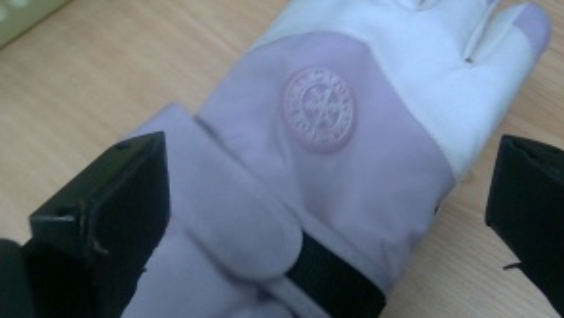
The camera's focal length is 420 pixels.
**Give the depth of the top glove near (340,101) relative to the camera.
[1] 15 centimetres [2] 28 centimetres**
[1]

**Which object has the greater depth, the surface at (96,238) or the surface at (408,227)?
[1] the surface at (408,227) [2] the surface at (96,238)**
[1]

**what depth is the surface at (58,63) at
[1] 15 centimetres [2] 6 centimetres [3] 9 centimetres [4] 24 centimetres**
[4]

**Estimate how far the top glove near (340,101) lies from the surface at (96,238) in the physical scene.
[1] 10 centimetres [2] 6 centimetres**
[1]

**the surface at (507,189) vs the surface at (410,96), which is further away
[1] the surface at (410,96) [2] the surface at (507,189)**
[1]

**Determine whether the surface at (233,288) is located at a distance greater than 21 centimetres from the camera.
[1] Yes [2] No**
[2]

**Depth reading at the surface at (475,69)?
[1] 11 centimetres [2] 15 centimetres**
[2]

